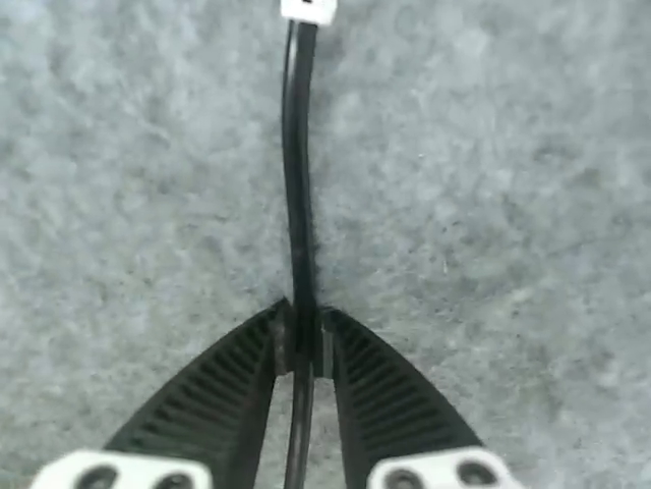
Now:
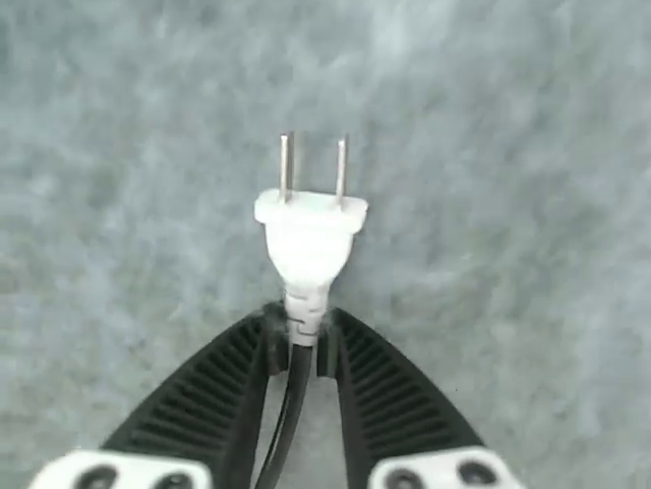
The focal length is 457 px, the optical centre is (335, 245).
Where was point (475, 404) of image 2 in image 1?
[455, 177]
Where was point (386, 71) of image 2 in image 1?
out of view
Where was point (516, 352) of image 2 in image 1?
[499, 91]
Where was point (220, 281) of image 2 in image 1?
[68, 41]
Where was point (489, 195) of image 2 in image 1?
out of view
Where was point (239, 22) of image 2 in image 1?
out of view
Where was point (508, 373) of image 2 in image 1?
[493, 124]
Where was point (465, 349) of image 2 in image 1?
[423, 96]
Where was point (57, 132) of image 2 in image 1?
out of view
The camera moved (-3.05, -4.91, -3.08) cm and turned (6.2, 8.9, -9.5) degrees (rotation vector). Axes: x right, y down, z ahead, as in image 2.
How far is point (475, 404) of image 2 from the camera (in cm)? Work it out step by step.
In image 1: (455, 177)
Lens distortion: small
With the camera's turn undone = (455, 177) rotated by (-6.2, -8.9, 9.5) degrees = (386, 242)
Shift in y = 242 − 404 = -162 px
Pixels from centre = 242 − 245 = -3 px
Depth = (focal length × move down − pixels from centre × move ahead) / shift = (457 × (-4.91) − (-3) × (-3.08)) / (-162) = (-2243.87 − 9.24) / (-162) = -2253.11 / (-162) = 13.9 cm
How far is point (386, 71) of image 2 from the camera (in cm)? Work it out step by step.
In image 1: out of view, so can't triangulate
Estimated depth ≈ 10.9 cm
